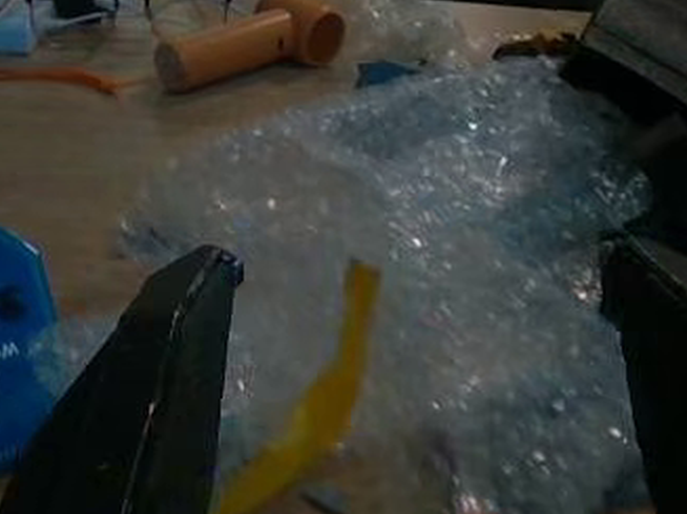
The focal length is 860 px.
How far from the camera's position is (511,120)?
1.027 ft

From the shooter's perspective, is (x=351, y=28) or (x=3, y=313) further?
(x=351, y=28)

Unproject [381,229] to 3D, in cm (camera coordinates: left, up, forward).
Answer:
(-1.1, 0.8, 24.9)

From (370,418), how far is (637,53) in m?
0.208

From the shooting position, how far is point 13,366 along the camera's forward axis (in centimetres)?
25.7

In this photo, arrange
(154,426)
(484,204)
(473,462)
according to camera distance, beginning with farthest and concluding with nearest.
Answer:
(484,204) > (473,462) > (154,426)

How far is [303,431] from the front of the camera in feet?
0.741

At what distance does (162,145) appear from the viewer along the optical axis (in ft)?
1.392

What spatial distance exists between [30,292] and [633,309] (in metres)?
0.208

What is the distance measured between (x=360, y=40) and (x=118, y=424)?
1.523 feet

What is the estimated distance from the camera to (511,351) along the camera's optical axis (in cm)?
25.3

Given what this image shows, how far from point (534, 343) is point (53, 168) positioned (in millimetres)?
245

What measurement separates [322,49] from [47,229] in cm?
22.9

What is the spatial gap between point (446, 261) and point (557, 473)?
0.218 ft

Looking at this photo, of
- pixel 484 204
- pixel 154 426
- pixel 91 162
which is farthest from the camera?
pixel 91 162

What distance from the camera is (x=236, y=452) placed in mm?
221

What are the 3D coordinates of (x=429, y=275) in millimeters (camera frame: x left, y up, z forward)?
(-25, -5, 247)

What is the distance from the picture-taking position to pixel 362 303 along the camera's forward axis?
239 millimetres

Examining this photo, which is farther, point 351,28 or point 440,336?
point 351,28

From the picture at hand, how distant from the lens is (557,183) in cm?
30.2

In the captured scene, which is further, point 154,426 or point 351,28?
point 351,28

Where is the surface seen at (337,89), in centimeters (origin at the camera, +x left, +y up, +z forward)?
(0.4, 10.0, 49.9)

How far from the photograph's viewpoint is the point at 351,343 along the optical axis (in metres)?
0.235
